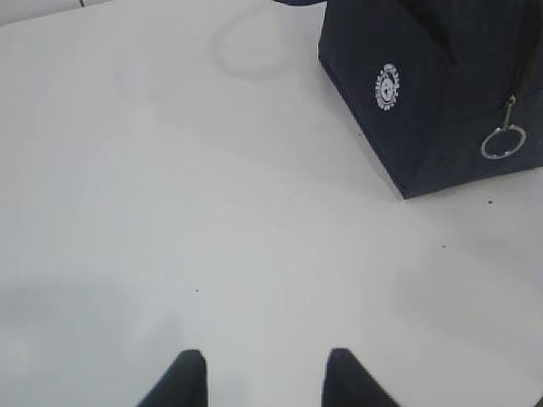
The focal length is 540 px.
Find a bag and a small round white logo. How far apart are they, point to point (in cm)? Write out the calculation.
Bag: at (447, 82), depth ≈ 36.5 cm
Small round white logo: at (388, 79), depth ≈ 42.4 cm
Difference in the image plane ≈ 3.2 cm
Depth difference = 42.4 - 36.5 = 5.9 cm
Distance = √(difference in the image plane² + depth difference²) = √(3.2² + 5.9²) = 6.7 cm
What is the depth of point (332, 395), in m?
0.11
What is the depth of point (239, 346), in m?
0.39
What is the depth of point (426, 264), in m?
0.41
